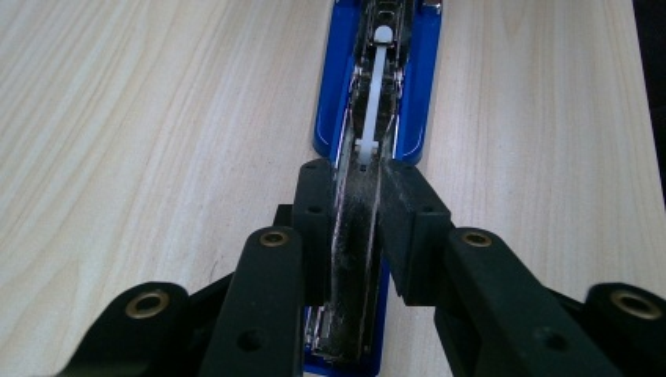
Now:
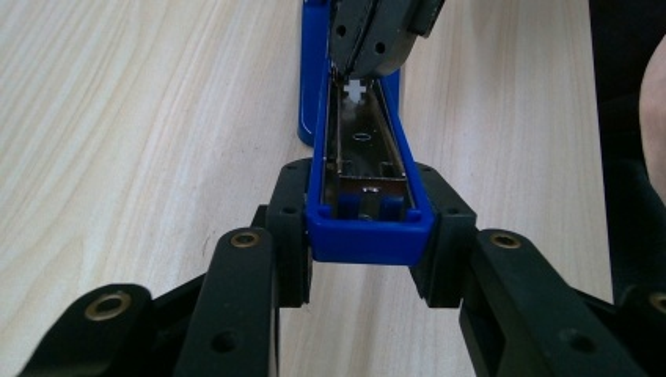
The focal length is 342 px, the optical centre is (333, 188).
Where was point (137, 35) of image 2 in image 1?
[143, 42]
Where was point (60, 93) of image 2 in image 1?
[61, 104]
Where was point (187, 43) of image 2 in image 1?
[196, 50]
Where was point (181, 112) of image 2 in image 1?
[188, 123]
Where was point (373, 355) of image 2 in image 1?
out of view
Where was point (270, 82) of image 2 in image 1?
[285, 91]
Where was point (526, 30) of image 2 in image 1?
[564, 32]
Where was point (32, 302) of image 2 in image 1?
[19, 335]
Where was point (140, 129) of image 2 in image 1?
[144, 142]
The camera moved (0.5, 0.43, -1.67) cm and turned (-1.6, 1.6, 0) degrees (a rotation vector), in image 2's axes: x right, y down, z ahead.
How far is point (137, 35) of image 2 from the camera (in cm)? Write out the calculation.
Same point in image 1: (143, 42)
Lens distortion: small
Without the rotation = (143, 42) rotated by (1.6, -1.6, 0) degrees = (128, 28)
Disparity in x = 128 - 137 = -9 px, too small to triangulate
Depth ≈ 19.7 cm
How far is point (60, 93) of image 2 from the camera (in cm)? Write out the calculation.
Same point in image 1: (61, 104)
Lens distortion: small
Without the rotation = (61, 104) rotated by (1.6, -1.6, 0) degrees = (43, 92)
Disparity in x = 43 - 60 = -17 px
Pixels from centre = 43 - 333 = -290 px
Depth = (focal length · move right - pixels from centre · move ahead) / disparity = (342 · 0.5 - (-290) · (-1.67)) / (-17) = (171 - 484.3) / (-17) = -313.3 / (-17) = 18.4 cm
